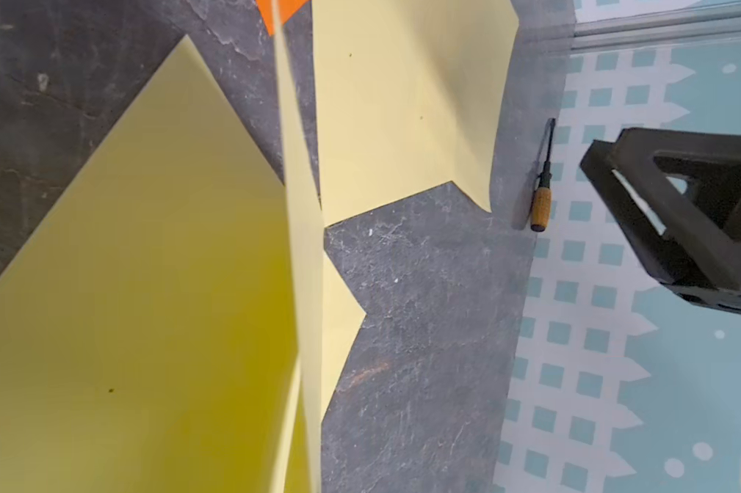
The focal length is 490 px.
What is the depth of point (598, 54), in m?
0.800
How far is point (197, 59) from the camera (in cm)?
18.7
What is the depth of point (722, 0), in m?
0.691
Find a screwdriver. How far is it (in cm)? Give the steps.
Pixel: (543, 174)
Endpoints: (539, 232), (547, 119)
Apparent size = sqrt((547 - 539)^2 + (232 - 119)^2) = 113 px
Actual size ≈ 15.6 cm
Depth = focal length * actual size / apparent size = 490 * 15.6 / 113 = 67.6 cm
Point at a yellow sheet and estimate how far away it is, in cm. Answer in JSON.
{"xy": [411, 6], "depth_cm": 31.8}
